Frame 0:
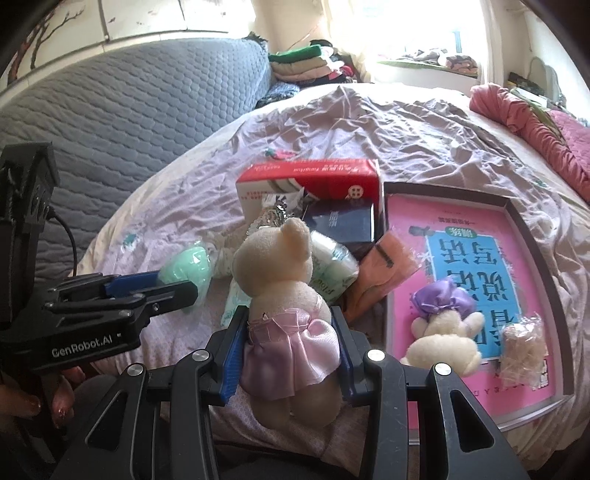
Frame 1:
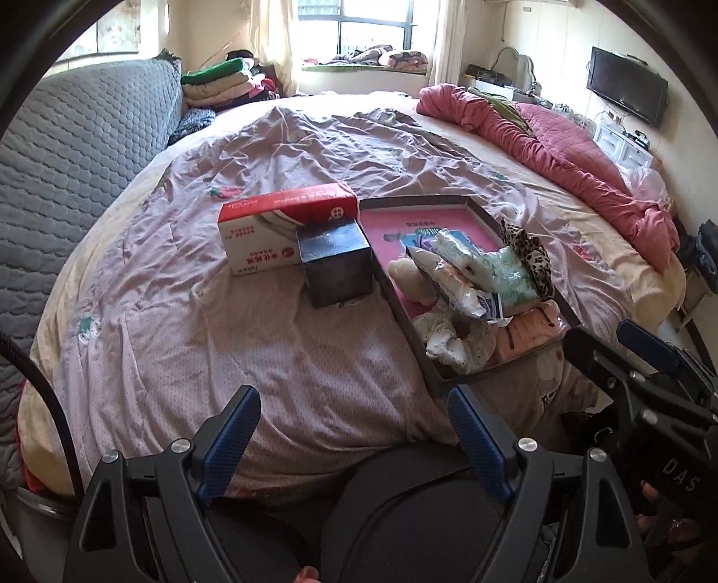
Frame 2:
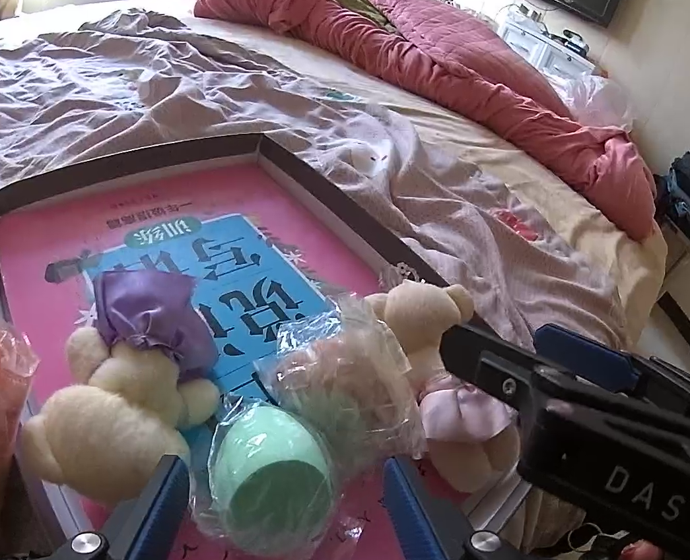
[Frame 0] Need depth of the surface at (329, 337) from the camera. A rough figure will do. about 9 centimeters
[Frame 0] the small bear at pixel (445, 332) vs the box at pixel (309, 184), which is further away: the box
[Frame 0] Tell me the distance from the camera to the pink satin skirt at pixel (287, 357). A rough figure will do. about 8 centimeters
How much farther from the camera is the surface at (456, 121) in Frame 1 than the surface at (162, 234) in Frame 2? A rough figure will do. 72 centimeters
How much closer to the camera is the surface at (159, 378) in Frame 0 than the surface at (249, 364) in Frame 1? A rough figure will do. 20 centimeters
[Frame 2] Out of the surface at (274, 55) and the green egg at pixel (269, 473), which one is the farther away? the surface at (274, 55)
